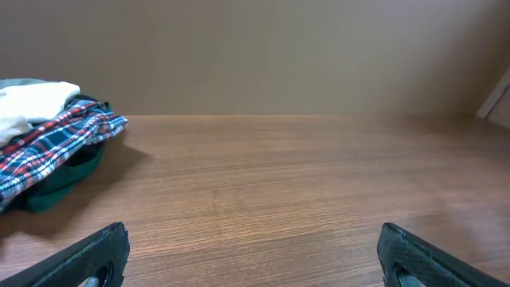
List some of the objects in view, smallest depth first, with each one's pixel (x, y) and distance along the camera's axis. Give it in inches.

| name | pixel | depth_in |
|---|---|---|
| plaid cloth | [29, 159] | 11.0 |
| dark green cloth | [46, 193] | 12.4 |
| white cloth | [37, 103] | 13.3 |

